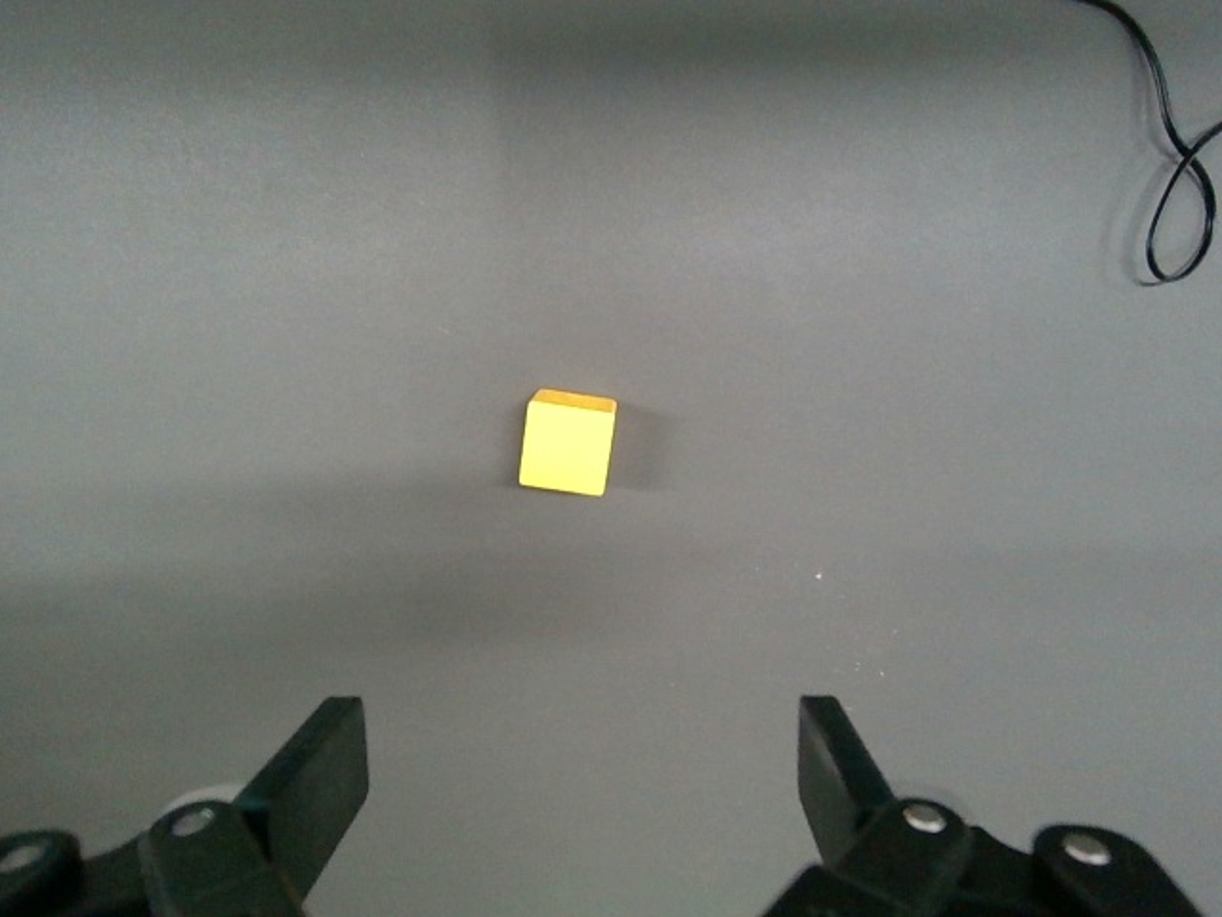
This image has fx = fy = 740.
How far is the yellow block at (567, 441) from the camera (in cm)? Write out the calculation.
Real size ≈ 4.9 cm
Edges: (525, 436), (610, 448)
Apparent size = √((610 - 525)² + (448 - 436)²) = 86 px
Depth = focal length × real size / apparent size = 740 × 4.9 / 86 = 42.2 cm
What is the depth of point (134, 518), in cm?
48.8
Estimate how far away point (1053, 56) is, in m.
0.42
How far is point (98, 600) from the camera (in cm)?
50.2
